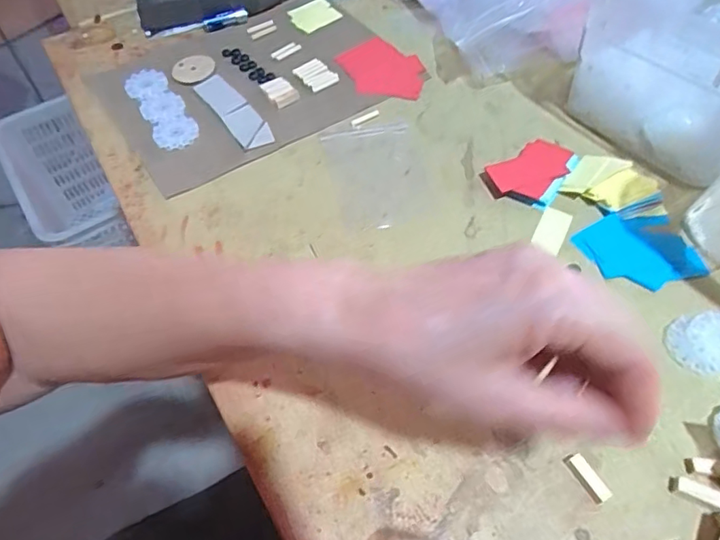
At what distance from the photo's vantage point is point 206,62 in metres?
0.533

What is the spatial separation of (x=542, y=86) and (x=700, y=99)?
0.139 m

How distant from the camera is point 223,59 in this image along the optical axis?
539 mm

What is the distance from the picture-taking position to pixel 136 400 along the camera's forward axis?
3.526 ft

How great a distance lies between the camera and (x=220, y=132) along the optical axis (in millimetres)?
477

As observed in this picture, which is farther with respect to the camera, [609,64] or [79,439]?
[79,439]

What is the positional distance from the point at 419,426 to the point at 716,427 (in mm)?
172

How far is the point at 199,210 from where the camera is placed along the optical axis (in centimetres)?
42.4

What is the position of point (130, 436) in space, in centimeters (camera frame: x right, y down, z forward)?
(-45.6, 33.0, 104.0)

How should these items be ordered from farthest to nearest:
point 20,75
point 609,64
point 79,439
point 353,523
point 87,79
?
point 20,75 > point 79,439 > point 87,79 > point 609,64 > point 353,523

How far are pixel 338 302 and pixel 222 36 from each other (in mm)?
465

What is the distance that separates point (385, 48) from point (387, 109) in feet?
0.323

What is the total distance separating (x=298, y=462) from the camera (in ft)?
0.990

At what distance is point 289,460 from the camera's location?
0.992 ft

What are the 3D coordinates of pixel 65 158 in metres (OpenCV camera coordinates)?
(-0.711, -0.270, 1.270)

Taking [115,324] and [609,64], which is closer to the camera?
[115,324]

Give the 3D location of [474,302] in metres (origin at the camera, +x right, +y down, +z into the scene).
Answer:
(0.043, 0.012, 0.197)

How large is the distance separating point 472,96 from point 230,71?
24.1cm

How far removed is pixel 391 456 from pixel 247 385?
10.0 cm

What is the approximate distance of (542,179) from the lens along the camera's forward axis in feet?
1.401

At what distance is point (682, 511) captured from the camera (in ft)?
0.939

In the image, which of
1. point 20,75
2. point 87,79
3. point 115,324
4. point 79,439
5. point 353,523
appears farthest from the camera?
point 20,75

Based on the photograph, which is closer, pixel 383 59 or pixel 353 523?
pixel 353 523
